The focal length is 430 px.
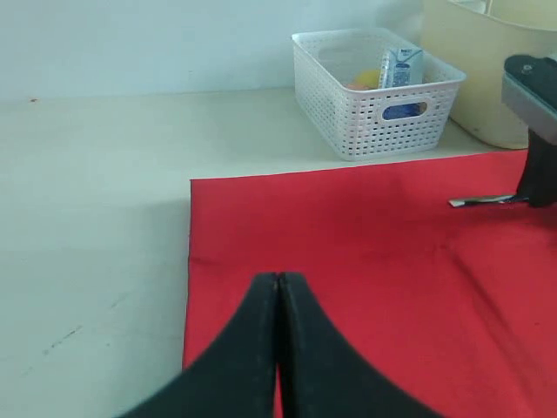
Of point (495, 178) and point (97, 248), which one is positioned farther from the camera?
point (495, 178)

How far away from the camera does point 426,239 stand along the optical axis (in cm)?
38.2

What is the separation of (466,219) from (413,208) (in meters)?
0.049

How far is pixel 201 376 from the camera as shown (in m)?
0.069

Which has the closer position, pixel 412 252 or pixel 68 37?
pixel 412 252

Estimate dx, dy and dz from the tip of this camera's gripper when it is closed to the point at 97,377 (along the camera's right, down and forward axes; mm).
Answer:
(-118, 90, 161)

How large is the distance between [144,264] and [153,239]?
0.105 feet

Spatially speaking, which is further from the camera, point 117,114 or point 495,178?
point 117,114

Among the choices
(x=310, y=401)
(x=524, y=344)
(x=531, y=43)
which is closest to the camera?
(x=310, y=401)

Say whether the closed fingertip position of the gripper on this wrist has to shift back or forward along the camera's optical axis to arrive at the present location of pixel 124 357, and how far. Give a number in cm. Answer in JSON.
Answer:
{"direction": "forward", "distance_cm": 17.3}

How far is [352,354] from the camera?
0.077 metres

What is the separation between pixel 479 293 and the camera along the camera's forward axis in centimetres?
33.4

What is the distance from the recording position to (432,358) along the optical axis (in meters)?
0.288

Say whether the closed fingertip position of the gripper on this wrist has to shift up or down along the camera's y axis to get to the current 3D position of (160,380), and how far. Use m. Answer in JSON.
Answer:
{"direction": "down", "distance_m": 0.092}

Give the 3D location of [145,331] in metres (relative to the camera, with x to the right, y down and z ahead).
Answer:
(-0.094, 0.102, 0.309)

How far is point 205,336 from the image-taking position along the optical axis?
0.950 ft

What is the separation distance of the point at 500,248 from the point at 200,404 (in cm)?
37.5

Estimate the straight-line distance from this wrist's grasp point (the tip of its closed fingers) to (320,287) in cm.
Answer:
22.2

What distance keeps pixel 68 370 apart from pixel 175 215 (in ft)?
0.544

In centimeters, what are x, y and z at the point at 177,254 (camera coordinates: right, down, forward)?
(-8.7, 5.7, 37.3)

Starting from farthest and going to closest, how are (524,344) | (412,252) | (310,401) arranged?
(412,252)
(524,344)
(310,401)

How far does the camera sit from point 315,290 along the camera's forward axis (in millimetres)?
333

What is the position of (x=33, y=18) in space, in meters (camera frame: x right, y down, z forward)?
(-0.320, -0.224, 0.569)

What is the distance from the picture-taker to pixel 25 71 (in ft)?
1.992

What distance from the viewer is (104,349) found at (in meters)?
0.298

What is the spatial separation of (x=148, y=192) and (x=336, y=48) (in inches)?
13.94

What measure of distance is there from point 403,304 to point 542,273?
126mm
